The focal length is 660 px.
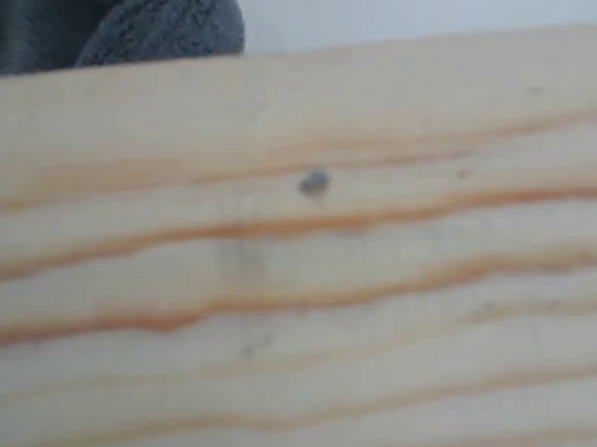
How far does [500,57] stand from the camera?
72mm

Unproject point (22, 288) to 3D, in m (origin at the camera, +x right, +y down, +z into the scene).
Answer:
(-0.028, 0.007, 0.068)

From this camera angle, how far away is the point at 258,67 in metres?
0.07

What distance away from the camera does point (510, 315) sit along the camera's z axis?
0.07m

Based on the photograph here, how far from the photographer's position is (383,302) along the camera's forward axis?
0.218 feet

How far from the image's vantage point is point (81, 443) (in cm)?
6.5

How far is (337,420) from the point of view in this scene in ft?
0.21

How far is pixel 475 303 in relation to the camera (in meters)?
0.07

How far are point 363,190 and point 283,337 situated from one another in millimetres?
17

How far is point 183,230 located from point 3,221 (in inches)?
0.74

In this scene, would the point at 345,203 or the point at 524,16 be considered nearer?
the point at 345,203

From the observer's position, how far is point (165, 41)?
0.19 meters

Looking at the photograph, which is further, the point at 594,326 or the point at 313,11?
the point at 313,11

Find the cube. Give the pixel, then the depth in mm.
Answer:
[309, 341], 66 mm

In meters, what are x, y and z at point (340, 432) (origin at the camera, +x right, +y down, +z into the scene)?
(0.004, 0.020, 0.064)

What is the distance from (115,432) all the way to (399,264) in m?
0.03
